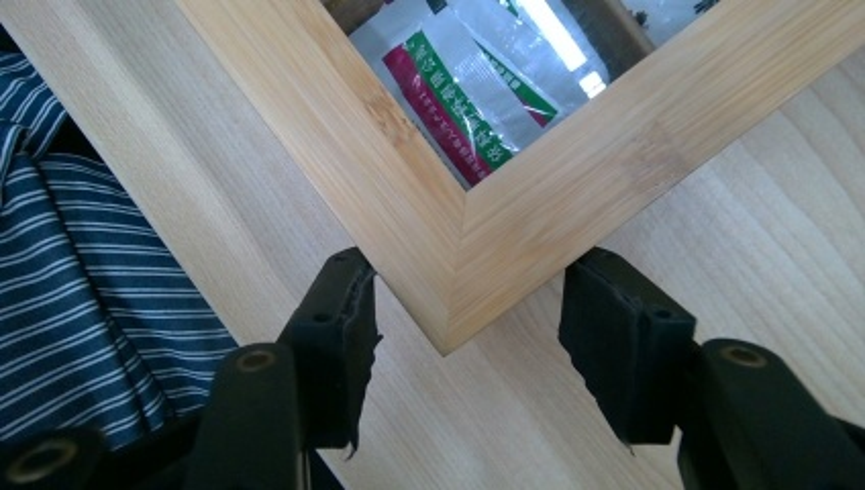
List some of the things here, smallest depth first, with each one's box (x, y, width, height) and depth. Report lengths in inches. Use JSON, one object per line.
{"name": "light wooden tray", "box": [180, 0, 685, 353], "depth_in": 4.1}
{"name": "clear plastic packet", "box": [492, 0, 118, 98], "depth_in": 4.4}
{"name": "clear plastic packet", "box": [449, 0, 139, 127], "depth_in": 4.5}
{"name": "clear plastic packet", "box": [351, 0, 190, 186], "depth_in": 4.7}

